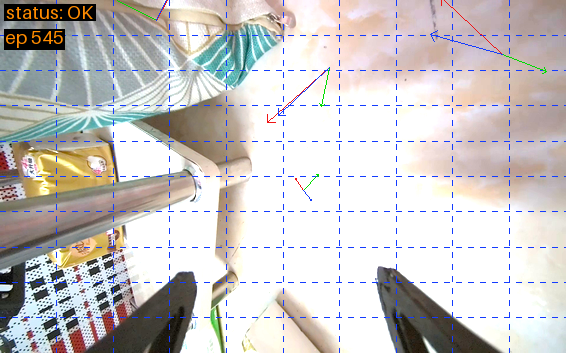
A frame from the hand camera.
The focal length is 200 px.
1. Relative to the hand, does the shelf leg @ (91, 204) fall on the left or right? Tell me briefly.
Going by the photo, left.
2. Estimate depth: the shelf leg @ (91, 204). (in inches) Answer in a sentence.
It's roughly 4.8 inches from the lens.
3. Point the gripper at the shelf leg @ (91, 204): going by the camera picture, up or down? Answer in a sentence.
It's up.
